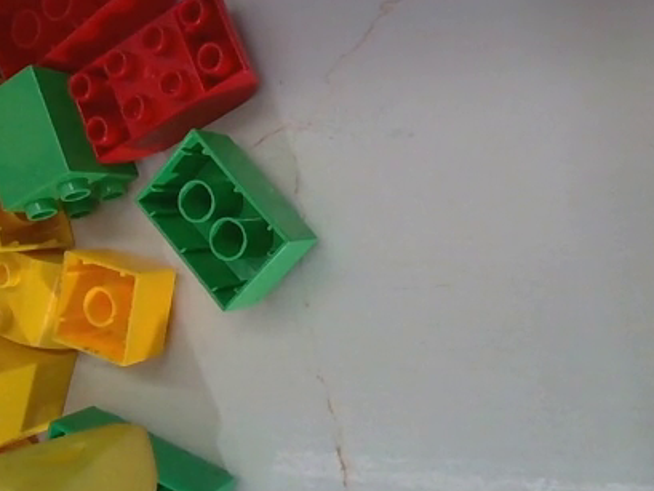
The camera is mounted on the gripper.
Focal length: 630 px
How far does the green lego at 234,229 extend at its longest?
Around 2in

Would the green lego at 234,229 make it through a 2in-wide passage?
Yes

